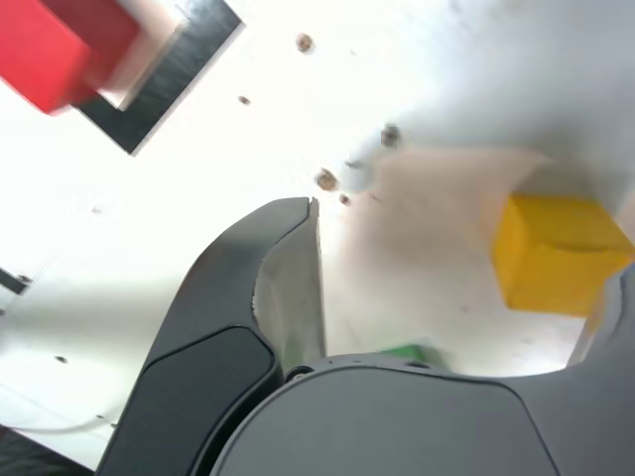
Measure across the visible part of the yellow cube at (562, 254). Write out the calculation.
Real size ≈ 5.5 cm
Endpoints: (556, 312), (569, 197)
Apparent size = √((569 - 556)² + (312 - 197)²) = 116 px
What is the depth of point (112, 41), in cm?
15.6
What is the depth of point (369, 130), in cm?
18.0
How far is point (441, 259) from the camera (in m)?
0.217
